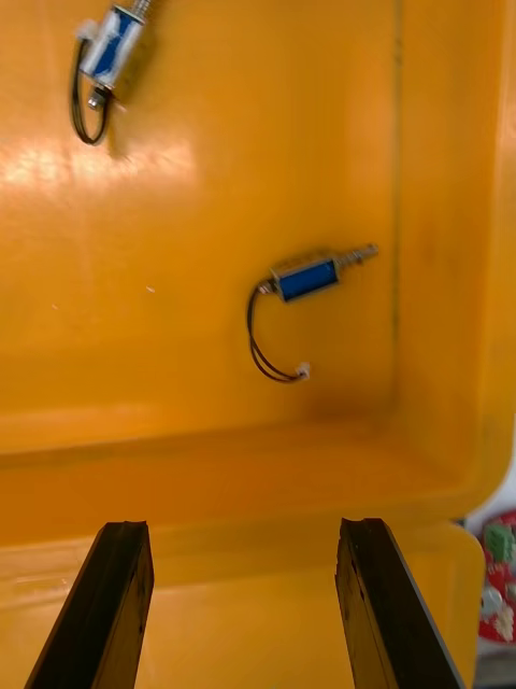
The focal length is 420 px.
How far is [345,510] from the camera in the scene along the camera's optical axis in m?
0.167

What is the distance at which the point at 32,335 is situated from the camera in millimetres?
204

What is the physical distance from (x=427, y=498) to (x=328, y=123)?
17.0 centimetres

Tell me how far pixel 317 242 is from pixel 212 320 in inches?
2.53

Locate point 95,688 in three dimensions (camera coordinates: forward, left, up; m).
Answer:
(0.066, 0.024, -0.056)

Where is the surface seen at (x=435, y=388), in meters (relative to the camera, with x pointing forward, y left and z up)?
(0.190, -0.085, -0.024)

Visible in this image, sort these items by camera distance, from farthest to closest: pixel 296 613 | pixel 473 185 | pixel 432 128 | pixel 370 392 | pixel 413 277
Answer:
pixel 296 613
pixel 370 392
pixel 413 277
pixel 432 128
pixel 473 185

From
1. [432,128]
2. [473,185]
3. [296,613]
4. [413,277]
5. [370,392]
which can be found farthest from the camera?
[296,613]

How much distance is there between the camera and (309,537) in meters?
0.169

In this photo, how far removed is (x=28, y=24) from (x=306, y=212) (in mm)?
142

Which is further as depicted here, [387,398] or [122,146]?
[387,398]

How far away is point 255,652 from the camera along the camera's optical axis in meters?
0.269

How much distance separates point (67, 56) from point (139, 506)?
0.631 feet

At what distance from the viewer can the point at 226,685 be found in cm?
27.2

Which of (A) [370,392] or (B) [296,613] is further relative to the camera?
(B) [296,613]

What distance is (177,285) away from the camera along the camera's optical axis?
0.205 m

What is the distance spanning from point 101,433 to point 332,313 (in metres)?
0.135

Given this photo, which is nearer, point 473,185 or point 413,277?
point 473,185

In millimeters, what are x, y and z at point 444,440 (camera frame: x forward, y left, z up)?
(184, -86, -47)

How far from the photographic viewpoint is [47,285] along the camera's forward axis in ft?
0.654

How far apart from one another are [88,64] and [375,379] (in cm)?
19.7

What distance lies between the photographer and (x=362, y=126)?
0.642 ft

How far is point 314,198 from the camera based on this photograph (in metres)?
0.202
